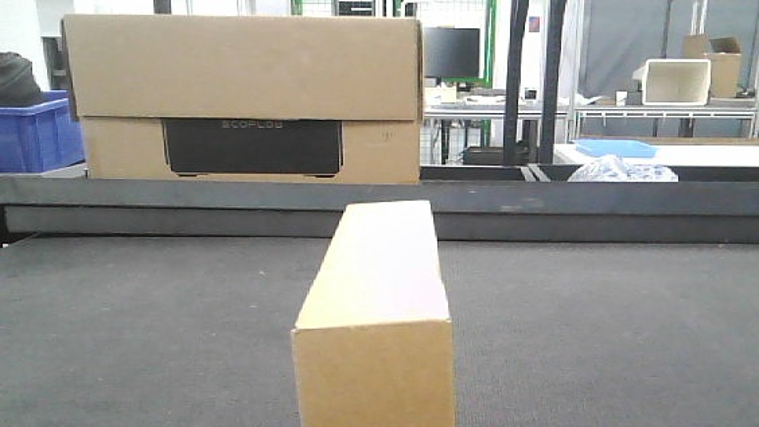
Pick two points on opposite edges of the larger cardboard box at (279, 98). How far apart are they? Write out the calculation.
True span ~ 46.4 cm
Edge pixels: (72, 95), (421, 101)
Span in pixels = sqrt((421 - 72)**2 + (101 - 95)**2) = 349 px
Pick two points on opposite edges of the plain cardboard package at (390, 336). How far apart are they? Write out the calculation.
True span ~ 5.2 cm
Edge pixels: (293, 348), (452, 330)
Span in pixels = sqrt((452 - 293)**2 + (348 - 330)**2) = 160 px
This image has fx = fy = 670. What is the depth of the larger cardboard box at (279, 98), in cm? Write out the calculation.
Distance from the camera = focal length * true span / span in pixels = 670 * 46.4 / 349 = 89.1 cm
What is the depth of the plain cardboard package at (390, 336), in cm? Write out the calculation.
Distance from the camera = focal length * true span / span in pixels = 670 * 5.2 / 160 = 21.8 cm
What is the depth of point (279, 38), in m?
0.873
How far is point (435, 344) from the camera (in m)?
0.216
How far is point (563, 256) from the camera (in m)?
0.861
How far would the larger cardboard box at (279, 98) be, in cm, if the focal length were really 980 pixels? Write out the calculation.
Distance from the camera = focal length * true span / span in pixels = 980 * 46.4 / 349 = 130.3 cm
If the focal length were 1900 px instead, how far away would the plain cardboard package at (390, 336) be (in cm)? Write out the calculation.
Distance from the camera = focal length * true span / span in pixels = 1900 * 5.2 / 160 = 61.8 cm
